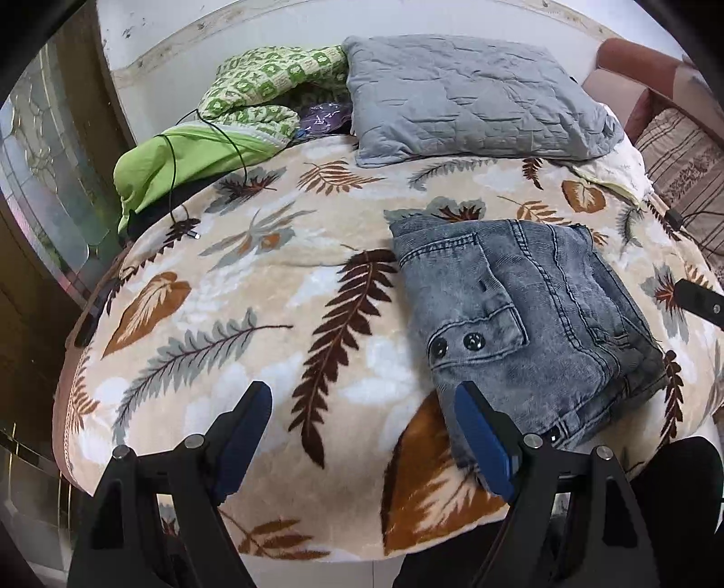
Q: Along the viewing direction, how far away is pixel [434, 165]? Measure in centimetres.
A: 45.5 centimetres
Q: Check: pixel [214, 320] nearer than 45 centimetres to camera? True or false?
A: True
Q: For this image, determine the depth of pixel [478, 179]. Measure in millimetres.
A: 406 millimetres
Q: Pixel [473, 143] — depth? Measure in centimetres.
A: 43.5 centimetres
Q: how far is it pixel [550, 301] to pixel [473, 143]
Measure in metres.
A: 0.420 metres
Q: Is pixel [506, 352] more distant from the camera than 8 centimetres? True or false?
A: True
